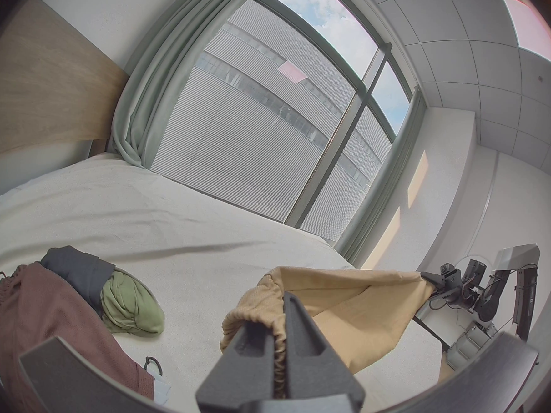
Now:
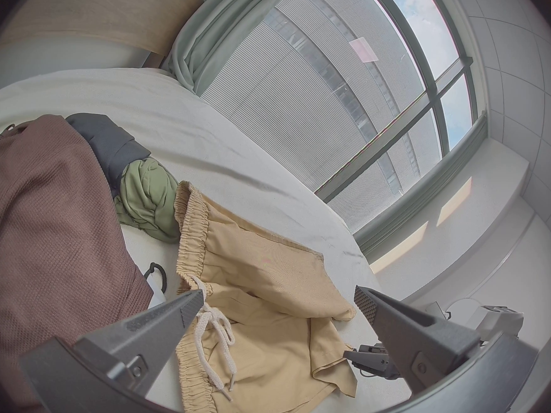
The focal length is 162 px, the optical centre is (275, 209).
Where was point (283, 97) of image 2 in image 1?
[228, 141]
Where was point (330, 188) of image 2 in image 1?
[302, 205]
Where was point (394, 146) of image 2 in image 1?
[348, 145]
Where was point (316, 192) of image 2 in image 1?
[288, 216]
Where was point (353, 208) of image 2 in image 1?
[331, 214]
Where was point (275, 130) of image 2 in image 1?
[231, 174]
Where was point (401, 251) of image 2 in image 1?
[390, 237]
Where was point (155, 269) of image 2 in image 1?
[150, 361]
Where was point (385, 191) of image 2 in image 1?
[354, 190]
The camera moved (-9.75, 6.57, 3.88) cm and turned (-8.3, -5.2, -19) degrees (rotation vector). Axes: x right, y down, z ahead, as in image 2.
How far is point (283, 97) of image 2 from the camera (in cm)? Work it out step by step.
Match in image 1: (228, 141)
Lens distortion: too large to triangulate
Depth by eye: about 100.9 cm
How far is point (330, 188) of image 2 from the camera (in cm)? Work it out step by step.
Match in image 1: (302, 205)
Lens distortion: small
Corrected for the turn = (302, 205) rotated by (8.3, 5.2, 19) degrees = (321, 193)
Shift in x = 321 - 330 = -9 px, too small to triangulate
Depth by eye: about 146.2 cm
